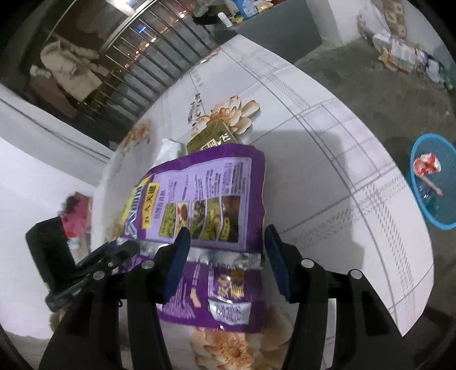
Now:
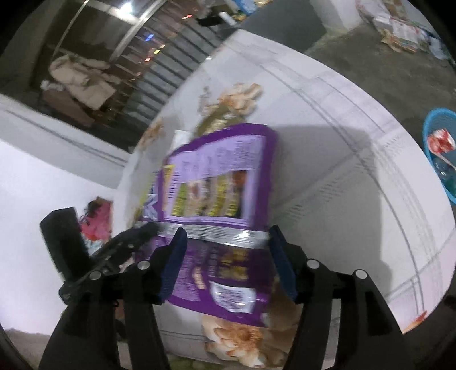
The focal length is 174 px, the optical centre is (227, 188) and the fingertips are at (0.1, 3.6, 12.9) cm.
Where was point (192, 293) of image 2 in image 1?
[187, 311]
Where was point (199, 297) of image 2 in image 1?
[194, 315]
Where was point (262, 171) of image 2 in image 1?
[254, 198]
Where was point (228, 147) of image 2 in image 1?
[219, 170]
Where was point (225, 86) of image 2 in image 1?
[219, 97]
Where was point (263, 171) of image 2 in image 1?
[256, 199]
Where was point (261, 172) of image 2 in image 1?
[254, 199]
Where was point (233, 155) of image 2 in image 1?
[225, 179]
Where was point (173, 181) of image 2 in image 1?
[159, 200]
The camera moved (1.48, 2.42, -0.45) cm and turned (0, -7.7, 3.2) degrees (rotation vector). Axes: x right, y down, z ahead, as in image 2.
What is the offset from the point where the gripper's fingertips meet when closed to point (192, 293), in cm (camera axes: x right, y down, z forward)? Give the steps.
In image 1: (187, 311)
Lens distortion: too large to triangulate
Depth ≈ 11.4 cm
Right of the camera ≈ -2.7 cm
Down from the camera ≈ 8.1 cm
Offset = (right, down, depth) − fingertips = (-2.7, 8.1, 11.4) − (0.1, 3.6, 12.9) = (-2.8, 4.5, -1.5) cm
Is that point where the fingertips would close? no
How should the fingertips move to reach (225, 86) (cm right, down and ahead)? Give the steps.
In image 1: (219, 97)
Lens distortion: too large to triangulate
Depth ≈ 25.3 cm
Right of the camera ≈ -0.3 cm
Down from the camera ≈ -16.9 cm
Offset = (right, down, depth) − fingertips = (-0.3, -16.9, 25.3) − (0.1, 3.6, 12.9) = (-0.4, -20.5, 12.4) cm
Is that point where the fingertips would close? no
